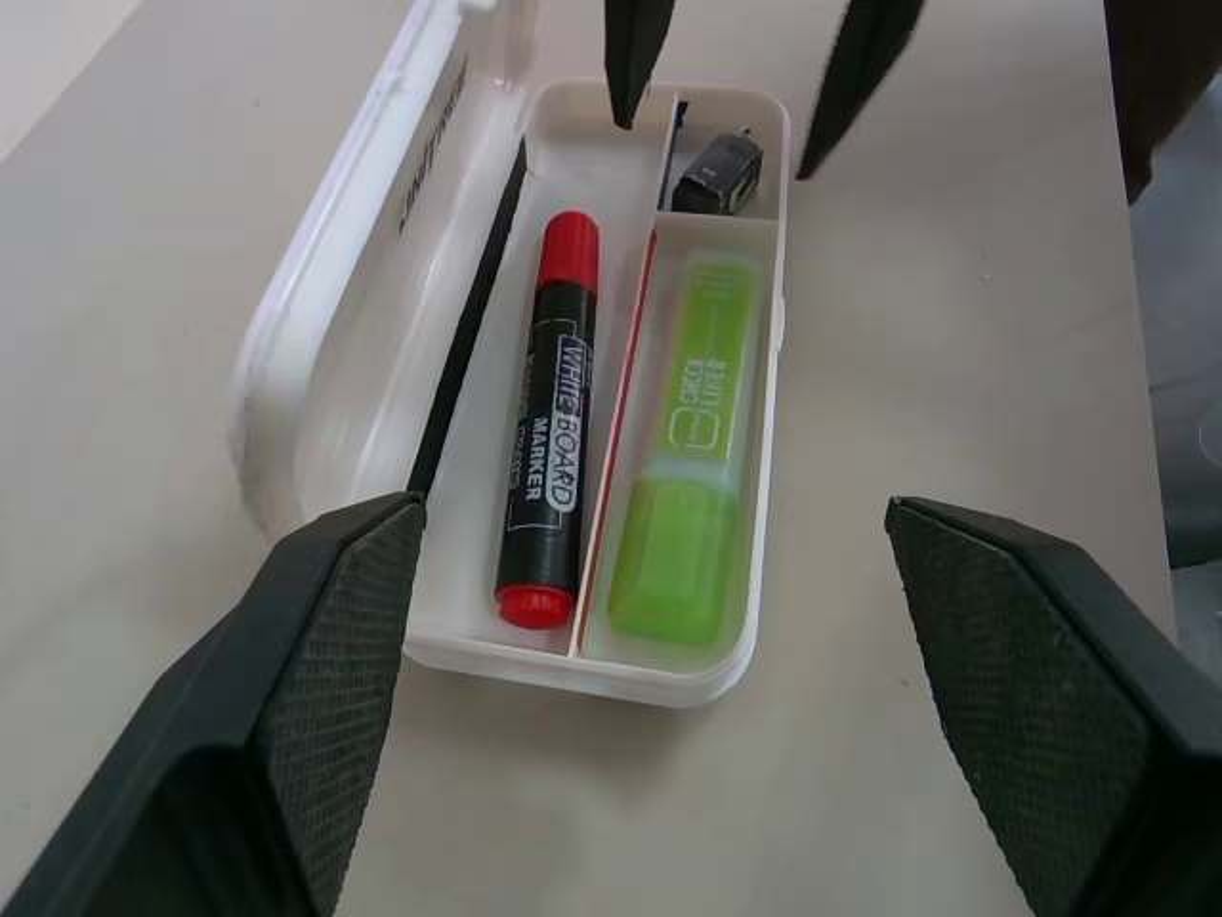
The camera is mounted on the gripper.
object width the red marker (centimetres) ... 1.6
the flat white plastic pencil case camera distance (centimetres) ... 22.2
camera-to-red marker distance (centimetres) ... 17.9
